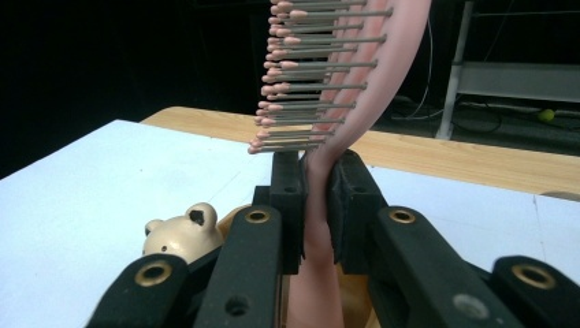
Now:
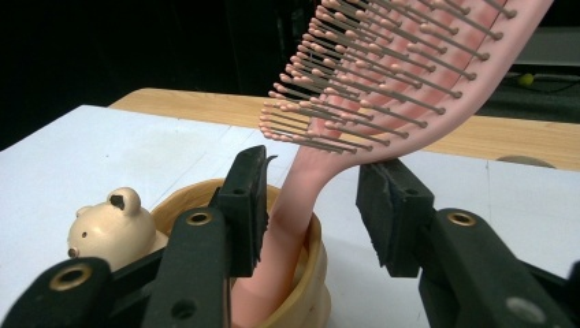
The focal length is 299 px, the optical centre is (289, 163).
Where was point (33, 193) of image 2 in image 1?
[69, 203]
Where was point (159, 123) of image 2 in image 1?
[192, 141]
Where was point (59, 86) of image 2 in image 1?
[88, 101]
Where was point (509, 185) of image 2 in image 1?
[561, 221]
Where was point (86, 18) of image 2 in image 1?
[120, 39]
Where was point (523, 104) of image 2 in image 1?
[544, 139]
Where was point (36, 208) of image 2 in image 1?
[72, 218]
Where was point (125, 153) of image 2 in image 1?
[158, 168]
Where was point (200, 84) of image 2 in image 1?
[220, 104]
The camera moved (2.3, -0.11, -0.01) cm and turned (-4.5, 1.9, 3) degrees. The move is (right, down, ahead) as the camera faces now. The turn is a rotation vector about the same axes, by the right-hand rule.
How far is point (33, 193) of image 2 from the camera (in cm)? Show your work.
Match in image 1: (69, 203)
Lens distortion: small
Without the rotation = (69, 203) rotated by (4.5, -1.9, -3) degrees = (57, 192)
Shift in x = 57 − 33 = 24 px
Pixels from centre = 57 − 289 = -232 px
Depth = (focal length × move right − pixels from centre × move ahead) ÷ shift = (299 × 2.3 − (-232) × (-0.01)) ÷ 24 = (687.7 − 2.32) ÷ 24 = 685.38 ÷ 24 = 28.6 cm
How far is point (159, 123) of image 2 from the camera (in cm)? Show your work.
Match in image 1: (192, 141)
Lens distortion: small
Without the rotation = (192, 141) rotated by (4.5, -1.9, -3) degrees = (178, 122)
Shift in x = 178 − 159 = 19 px
Pixels from centre = 178 − 289 = -111 px
Depth = (focal length × move right − pixels from centre × move ahead) ÷ shift = (299 × 2.3 − (-111) × (-0.01)) ÷ 19 = (687.7 − 1.11) ÷ 19 = 686.59 ÷ 19 = 36.1 cm
